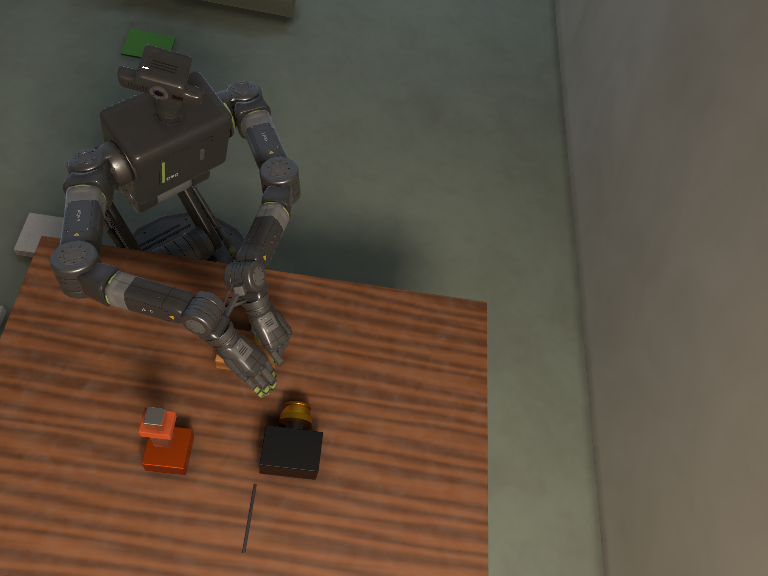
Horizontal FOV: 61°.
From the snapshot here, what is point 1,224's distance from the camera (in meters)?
2.63

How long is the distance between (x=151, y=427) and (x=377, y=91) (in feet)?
8.12

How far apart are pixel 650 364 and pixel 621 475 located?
0.42 metres

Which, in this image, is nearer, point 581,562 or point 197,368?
point 197,368

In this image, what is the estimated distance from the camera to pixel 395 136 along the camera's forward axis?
3.22m

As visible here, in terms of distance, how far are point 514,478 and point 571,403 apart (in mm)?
416

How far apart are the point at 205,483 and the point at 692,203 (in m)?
1.72

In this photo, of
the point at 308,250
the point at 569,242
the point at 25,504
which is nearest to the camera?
the point at 25,504

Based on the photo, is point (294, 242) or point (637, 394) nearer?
point (637, 394)

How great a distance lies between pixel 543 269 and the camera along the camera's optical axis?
9.772 feet

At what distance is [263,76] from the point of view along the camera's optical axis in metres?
3.27

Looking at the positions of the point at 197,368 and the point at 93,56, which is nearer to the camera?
the point at 197,368

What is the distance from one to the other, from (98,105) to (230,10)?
917mm

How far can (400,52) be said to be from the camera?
11.535 feet

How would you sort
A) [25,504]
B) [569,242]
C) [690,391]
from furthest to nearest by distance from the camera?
[569,242]
[690,391]
[25,504]

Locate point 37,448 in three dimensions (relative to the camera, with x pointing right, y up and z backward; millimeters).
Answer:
(-768, -356, -1454)

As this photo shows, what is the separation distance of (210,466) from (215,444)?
0.168 feet

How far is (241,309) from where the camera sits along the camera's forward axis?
1699 mm

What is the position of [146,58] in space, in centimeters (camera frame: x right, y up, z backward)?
(-51.0, 49.3, -140.9)

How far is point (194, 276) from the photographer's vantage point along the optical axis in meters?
1.72

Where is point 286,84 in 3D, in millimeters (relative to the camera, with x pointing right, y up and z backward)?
(-485, 1013, -3264)

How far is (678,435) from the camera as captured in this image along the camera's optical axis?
2.04 meters

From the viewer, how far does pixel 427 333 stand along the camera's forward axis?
175.7cm
